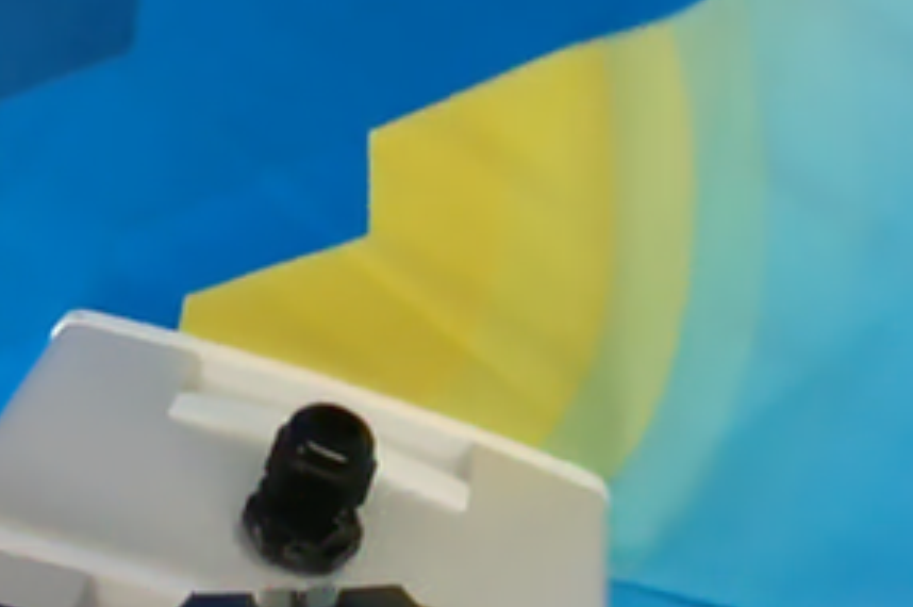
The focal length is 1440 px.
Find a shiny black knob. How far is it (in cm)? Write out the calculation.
Pixel: (314, 480)
Opposite edges: (263, 472), (363, 505)
Size in the image = sqrt((363 - 263)**2 + (505 - 472)**2) = 105 px
Real size ~ 2.6 cm
Depth = focal length * real size / size in the image = 1440 * 2.6 / 105 = 35.7 cm
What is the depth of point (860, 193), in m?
0.367
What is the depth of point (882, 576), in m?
0.421
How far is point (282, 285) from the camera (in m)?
0.414
